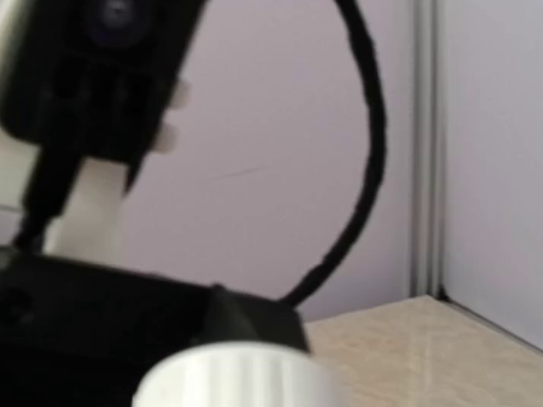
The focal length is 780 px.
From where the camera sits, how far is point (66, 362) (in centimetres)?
16.7

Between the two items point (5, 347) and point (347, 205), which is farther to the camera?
point (347, 205)

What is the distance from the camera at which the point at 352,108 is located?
36.49 inches

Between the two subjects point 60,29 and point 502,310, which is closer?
point 60,29

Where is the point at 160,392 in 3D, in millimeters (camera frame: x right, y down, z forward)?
(-14, 24, 98)

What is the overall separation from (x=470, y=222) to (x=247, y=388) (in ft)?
2.91

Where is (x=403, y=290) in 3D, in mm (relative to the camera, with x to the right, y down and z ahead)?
(178, 117, 1035)

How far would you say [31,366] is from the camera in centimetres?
16.4

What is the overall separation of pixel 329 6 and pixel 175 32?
0.75 meters

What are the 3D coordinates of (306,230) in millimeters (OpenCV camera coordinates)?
(42, 32, 936)

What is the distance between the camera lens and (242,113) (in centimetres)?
86.0

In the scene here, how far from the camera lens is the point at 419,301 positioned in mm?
946

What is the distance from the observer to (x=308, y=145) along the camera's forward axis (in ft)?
2.98

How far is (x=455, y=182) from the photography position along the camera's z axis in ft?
3.15

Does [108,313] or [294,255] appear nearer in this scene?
[108,313]

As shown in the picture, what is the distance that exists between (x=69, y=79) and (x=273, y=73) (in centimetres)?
72.4

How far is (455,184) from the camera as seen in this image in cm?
95.9

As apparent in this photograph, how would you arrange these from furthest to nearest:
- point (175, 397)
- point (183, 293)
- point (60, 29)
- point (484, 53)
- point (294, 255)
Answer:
point (294, 255)
point (484, 53)
point (183, 293)
point (60, 29)
point (175, 397)

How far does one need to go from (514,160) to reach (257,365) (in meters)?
0.81

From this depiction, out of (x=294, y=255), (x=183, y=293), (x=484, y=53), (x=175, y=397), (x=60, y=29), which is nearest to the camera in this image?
(x=175, y=397)

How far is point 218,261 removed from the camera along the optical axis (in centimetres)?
88.9

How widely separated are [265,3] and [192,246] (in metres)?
0.28

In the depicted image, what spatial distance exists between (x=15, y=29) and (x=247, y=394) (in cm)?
9.7
